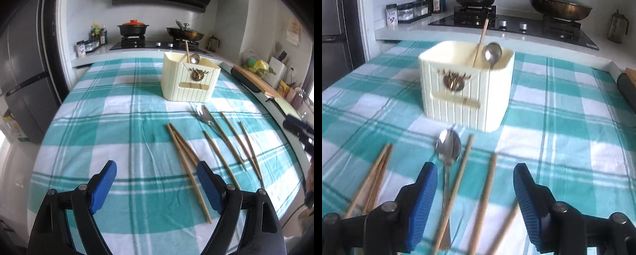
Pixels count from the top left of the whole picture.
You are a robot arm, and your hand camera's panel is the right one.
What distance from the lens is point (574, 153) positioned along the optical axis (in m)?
0.35

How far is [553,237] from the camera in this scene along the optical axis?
7.0 centimetres

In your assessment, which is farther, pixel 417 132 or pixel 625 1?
pixel 625 1

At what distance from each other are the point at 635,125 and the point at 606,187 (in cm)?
24.7

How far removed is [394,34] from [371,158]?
0.71m

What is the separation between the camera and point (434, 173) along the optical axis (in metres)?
0.12

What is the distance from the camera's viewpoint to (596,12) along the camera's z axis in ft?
3.16

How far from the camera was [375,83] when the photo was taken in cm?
52.4

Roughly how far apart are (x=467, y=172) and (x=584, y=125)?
277 mm

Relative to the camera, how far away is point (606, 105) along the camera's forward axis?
484mm

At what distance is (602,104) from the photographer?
48.5cm

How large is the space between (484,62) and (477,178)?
24.4cm

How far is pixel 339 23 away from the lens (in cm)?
76.7

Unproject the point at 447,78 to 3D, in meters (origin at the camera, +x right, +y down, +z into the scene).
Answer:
(-0.054, -0.082, 0.340)

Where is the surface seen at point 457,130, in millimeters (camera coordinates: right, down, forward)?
(-40, 7, 390)

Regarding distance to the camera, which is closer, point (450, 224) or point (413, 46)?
point (450, 224)

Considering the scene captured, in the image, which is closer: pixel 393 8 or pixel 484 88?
pixel 484 88
